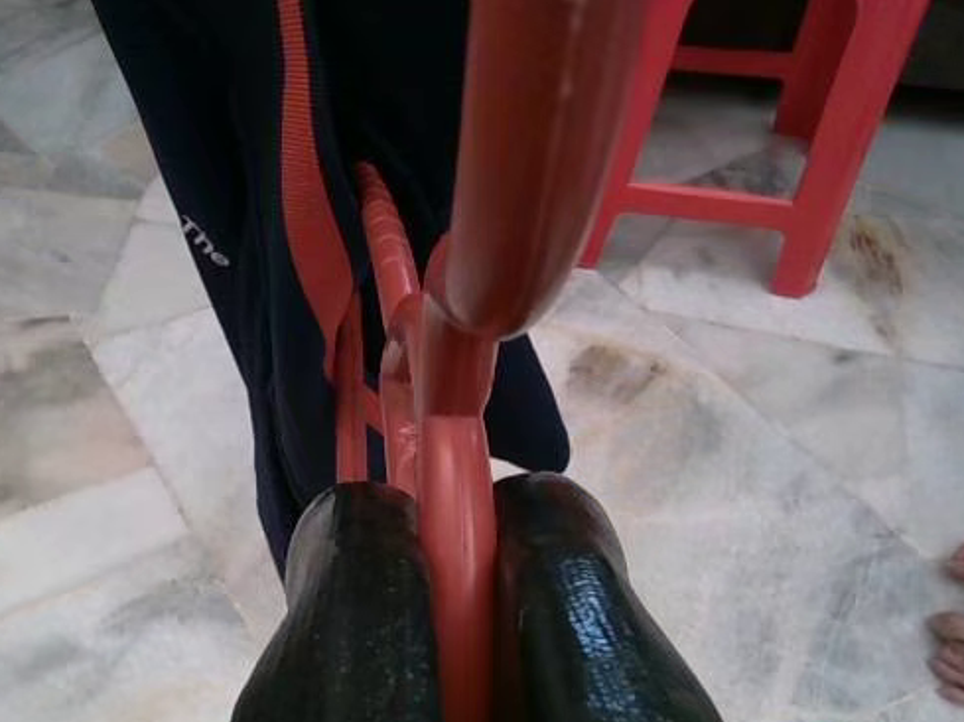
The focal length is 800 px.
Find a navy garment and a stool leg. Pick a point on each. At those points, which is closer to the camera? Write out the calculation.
Navy garment: at (200, 54), depth ≈ 18.7 cm
Stool leg: at (823, 196), depth ≈ 98.6 cm
Comparison: 18.7 < 98.6
Answer: navy garment
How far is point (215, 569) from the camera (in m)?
0.915
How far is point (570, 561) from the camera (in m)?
0.070
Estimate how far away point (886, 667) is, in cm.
82.6
